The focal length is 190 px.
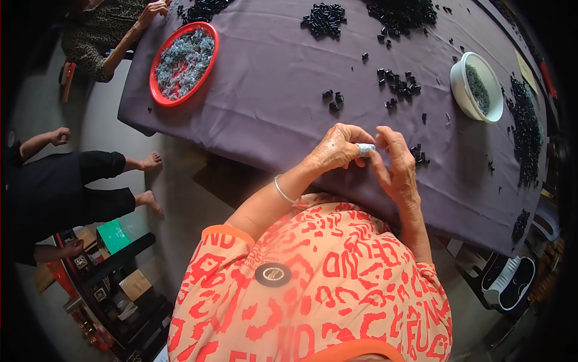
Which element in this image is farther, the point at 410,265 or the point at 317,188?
the point at 317,188

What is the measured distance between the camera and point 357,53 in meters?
0.286

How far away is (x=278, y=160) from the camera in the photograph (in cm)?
37.6

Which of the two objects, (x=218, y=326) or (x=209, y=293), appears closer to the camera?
(x=218, y=326)

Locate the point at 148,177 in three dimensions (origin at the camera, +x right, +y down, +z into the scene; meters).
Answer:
(-0.970, -0.064, 1.045)

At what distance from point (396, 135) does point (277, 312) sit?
0.933ft

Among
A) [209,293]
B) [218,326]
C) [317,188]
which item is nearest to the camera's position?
[218,326]

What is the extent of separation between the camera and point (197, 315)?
0.130 metres

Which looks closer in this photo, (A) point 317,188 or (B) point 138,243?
(A) point 317,188

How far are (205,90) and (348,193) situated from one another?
0.389 metres

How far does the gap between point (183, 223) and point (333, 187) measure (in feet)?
3.853

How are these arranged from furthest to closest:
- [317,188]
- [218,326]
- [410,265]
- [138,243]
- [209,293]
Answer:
1. [138,243]
2. [317,188]
3. [410,265]
4. [209,293]
5. [218,326]

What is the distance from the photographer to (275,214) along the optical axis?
291mm

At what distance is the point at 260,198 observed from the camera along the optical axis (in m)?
0.288

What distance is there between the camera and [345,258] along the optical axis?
20.7 centimetres

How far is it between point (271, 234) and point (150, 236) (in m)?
1.497

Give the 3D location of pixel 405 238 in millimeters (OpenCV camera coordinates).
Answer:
(228, 99, 289)

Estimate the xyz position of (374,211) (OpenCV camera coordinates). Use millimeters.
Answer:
(189, 53, 362)

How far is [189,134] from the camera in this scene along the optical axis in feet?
1.279

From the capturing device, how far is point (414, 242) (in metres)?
0.271

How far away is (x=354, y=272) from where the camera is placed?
19.0 cm

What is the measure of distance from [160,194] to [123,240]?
83.9 cm

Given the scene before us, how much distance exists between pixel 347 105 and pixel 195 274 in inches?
14.67
